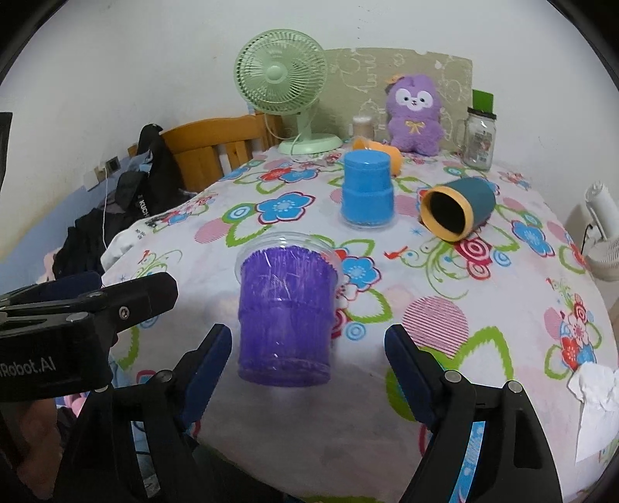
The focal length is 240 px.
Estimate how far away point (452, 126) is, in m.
0.471
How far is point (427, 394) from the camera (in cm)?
6.7
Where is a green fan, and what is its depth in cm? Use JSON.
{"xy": [282, 89], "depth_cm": 40.6}
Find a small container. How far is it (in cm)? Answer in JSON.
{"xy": [361, 126], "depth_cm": 54.2}
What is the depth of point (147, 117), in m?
0.790
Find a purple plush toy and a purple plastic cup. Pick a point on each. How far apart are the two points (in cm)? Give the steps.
Purple plush toy: pixel (414, 116), depth ≈ 42.9 cm
Purple plastic cup: pixel (285, 313), depth ≈ 12.2 cm
Gap across the image ≈ 44.8 cm
Depth gap = 42.9 - 12.2 = 30.7 cm
Straight-line distance = √(gap across the image² + depth gap²) = √(44.8² + 30.7²) = 54.3 cm
